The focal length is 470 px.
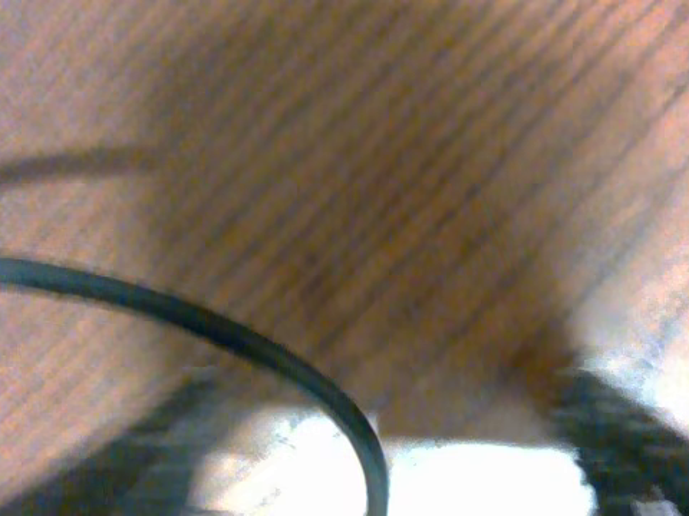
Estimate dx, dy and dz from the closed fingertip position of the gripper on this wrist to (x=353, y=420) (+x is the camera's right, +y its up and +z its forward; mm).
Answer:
(-6, -1, 7)

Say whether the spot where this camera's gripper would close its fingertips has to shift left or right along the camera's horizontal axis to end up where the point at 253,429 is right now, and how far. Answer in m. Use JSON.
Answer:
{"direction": "left", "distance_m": 0.028}

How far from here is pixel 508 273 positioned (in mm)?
92

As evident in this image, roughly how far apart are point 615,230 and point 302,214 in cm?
6.3

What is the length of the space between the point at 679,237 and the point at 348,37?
0.08 metres

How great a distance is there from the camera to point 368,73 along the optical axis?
90 mm

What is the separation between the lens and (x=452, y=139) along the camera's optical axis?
9.0 centimetres

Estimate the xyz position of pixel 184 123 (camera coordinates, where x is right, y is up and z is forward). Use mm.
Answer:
(-32, 27, 97)

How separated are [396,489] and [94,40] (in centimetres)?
11.4

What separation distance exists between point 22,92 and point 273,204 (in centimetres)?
5.7

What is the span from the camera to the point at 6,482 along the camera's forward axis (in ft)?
0.38

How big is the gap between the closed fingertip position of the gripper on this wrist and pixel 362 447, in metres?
0.01

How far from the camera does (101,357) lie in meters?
0.11

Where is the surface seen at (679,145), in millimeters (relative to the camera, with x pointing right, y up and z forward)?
(64, 22, 83)

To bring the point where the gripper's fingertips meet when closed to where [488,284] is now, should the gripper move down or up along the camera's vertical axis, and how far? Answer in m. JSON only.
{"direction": "up", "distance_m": 0.029}

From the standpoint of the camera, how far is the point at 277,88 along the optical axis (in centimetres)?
9.3

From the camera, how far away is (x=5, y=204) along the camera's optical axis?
0.10 meters

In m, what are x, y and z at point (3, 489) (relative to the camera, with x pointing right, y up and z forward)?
(-0.080, -0.055, 0.117)

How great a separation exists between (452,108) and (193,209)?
0.186 ft

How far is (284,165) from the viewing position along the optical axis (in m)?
0.10

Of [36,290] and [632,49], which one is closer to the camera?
[632,49]

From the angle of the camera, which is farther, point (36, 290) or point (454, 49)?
point (36, 290)

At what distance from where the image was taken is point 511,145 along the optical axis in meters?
0.09

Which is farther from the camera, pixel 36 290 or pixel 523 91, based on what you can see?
pixel 36 290
